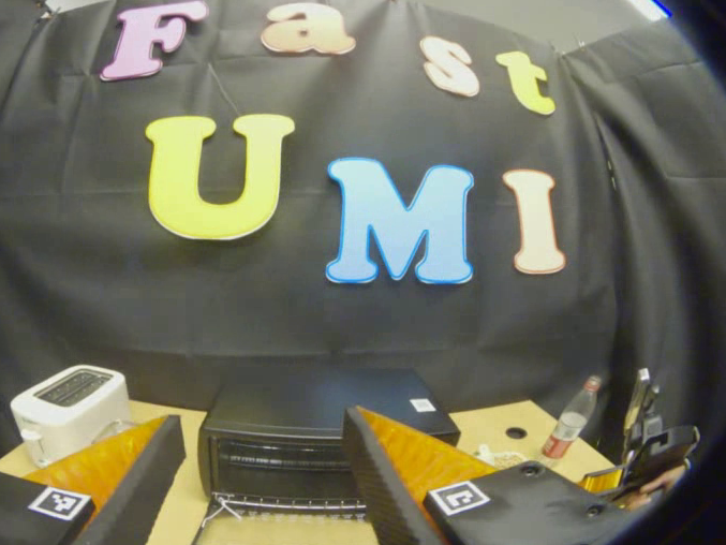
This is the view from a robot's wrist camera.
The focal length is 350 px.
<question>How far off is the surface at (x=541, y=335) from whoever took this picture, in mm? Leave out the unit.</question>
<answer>861</answer>
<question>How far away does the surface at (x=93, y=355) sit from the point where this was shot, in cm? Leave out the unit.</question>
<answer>60.9</answer>
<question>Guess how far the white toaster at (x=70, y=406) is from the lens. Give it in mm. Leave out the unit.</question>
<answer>331</answer>
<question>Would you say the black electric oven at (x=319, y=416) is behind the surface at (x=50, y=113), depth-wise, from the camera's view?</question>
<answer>no</answer>
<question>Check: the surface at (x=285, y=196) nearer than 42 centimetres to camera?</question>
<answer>no</answer>
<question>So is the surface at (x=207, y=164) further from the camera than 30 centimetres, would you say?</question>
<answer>yes</answer>
